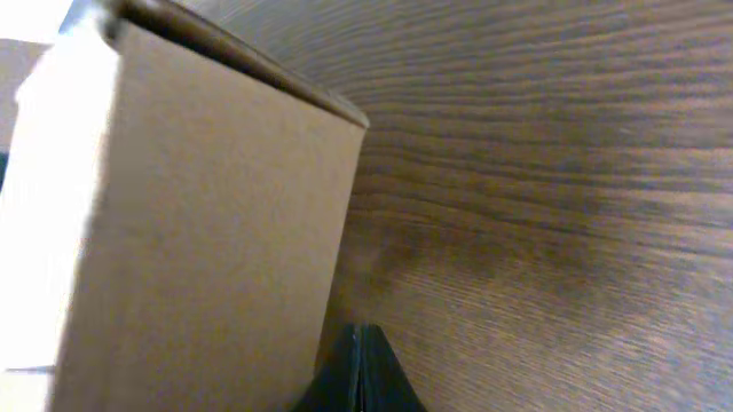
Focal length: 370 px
Between the spot at (637, 294) and the spot at (446, 236), the lens is nearest to the spot at (637, 294).
Relative to the camera, the spot at (505, 98) sits at a depth of 11.3 centimetres.
The 3D distance between the spot at (428, 267) and the spot at (466, 236) comes to 2.1 centimetres.
The depth at the spot at (466, 236) is 12.8 centimetres.
